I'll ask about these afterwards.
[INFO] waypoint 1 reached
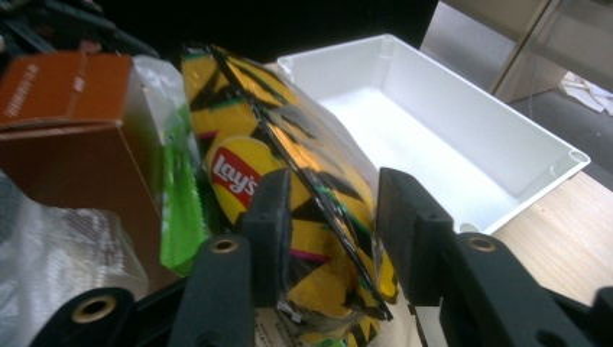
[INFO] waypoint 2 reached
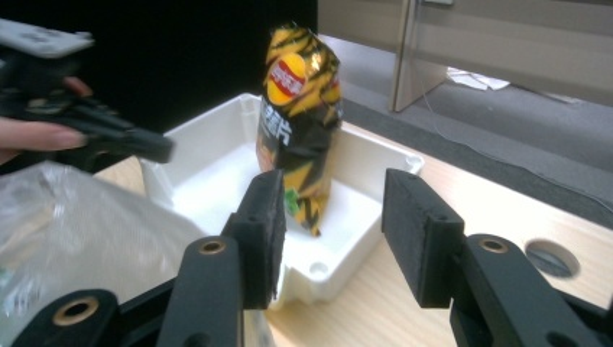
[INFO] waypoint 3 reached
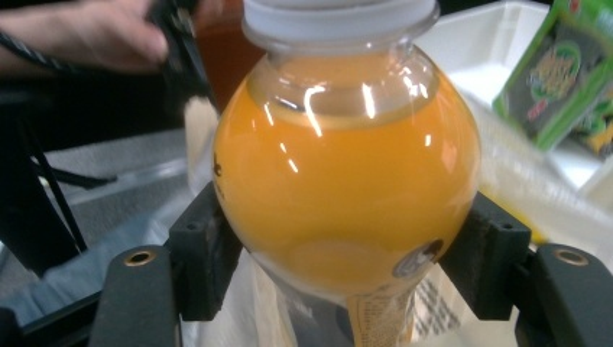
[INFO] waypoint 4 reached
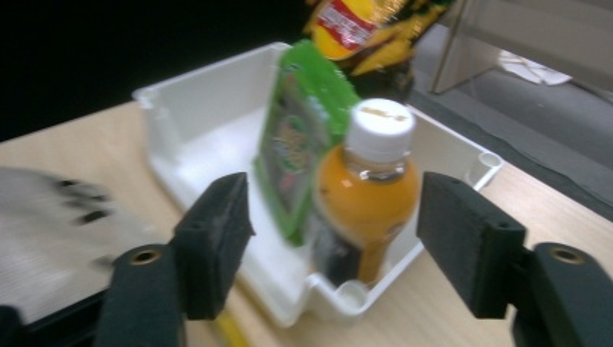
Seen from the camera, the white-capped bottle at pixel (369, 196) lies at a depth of 6.2in.
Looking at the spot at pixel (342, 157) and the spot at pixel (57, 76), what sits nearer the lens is the spot at pixel (342, 157).
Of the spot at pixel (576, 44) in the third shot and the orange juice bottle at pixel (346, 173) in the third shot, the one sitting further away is the spot at pixel (576, 44) in the third shot.
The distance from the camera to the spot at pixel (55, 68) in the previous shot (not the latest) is 10.9in.
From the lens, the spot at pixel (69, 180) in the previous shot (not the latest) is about 46.7in away.
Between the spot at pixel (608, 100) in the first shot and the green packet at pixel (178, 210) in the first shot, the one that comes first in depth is the green packet at pixel (178, 210) in the first shot.
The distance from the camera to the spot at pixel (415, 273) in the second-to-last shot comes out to 2.8in.
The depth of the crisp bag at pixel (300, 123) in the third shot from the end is 12.3in.
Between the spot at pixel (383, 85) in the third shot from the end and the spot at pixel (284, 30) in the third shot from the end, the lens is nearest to the spot at pixel (284, 30) in the third shot from the end.
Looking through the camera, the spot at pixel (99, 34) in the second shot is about 40.4in away.
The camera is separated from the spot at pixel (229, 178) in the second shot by 18.0in.
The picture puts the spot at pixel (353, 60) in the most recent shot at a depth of 9.3in.
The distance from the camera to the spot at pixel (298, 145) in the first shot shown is 4.7in.
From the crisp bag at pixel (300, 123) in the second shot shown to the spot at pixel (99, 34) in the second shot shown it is 42.0in.
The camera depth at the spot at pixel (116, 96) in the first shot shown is 5.2in.
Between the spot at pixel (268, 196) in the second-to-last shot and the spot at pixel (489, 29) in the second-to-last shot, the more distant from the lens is the spot at pixel (489, 29) in the second-to-last shot.
